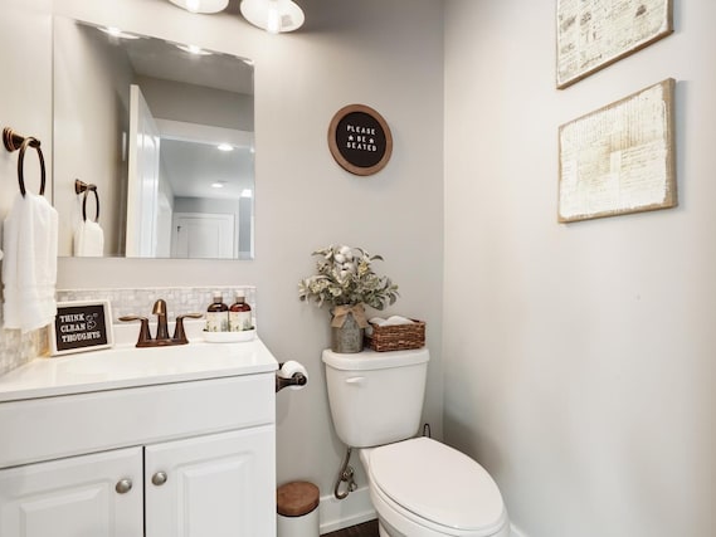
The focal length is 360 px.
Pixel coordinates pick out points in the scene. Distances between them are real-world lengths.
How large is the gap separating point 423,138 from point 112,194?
135 centimetres

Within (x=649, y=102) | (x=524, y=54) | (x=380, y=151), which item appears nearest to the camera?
(x=649, y=102)

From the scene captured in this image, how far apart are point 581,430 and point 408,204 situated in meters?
1.13

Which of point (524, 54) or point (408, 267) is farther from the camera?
point (408, 267)

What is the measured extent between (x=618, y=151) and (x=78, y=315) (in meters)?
1.72

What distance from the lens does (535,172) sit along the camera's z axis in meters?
1.32

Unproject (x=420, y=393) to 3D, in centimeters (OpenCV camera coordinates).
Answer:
(26, 52, 152)

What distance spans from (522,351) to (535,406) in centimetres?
20

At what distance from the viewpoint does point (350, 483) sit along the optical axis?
162cm

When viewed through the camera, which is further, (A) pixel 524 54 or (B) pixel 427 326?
(B) pixel 427 326

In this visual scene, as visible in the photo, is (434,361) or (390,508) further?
(434,361)

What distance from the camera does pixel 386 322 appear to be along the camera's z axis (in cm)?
153

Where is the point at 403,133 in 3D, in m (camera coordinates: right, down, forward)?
(0.22, -0.65, 1.75)

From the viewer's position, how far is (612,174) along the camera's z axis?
3.43 feet

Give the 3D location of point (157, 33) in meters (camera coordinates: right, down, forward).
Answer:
(-0.74, -0.87, 1.35)

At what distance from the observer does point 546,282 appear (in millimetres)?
1280

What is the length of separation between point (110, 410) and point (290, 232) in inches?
35.0

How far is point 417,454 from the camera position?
1.29m

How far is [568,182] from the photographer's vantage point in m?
1.18

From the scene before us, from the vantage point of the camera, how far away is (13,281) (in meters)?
0.90

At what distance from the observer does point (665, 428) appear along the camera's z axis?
37.0 inches

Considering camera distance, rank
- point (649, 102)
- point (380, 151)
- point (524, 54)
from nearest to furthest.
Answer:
point (649, 102) < point (524, 54) < point (380, 151)

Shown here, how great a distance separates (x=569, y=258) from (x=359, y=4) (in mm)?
1447
